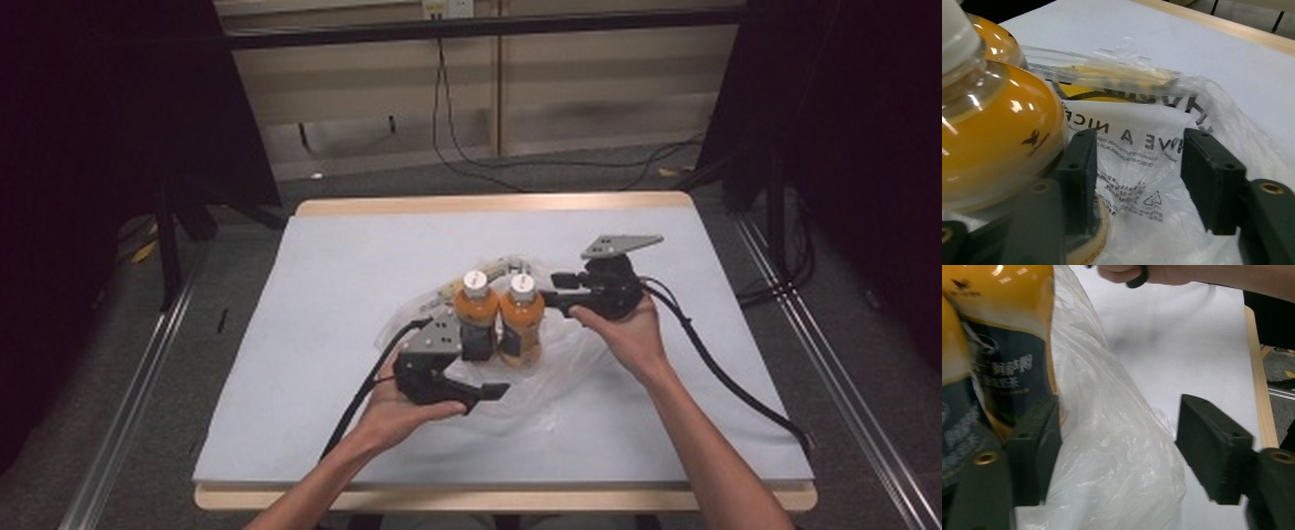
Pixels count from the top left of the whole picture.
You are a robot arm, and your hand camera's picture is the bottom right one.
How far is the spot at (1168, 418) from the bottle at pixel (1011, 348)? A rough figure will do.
6 in
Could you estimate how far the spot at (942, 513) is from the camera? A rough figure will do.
2 in
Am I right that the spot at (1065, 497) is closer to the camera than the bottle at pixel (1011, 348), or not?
Nope
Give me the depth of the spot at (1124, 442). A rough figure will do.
8 in
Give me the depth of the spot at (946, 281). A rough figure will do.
3 in
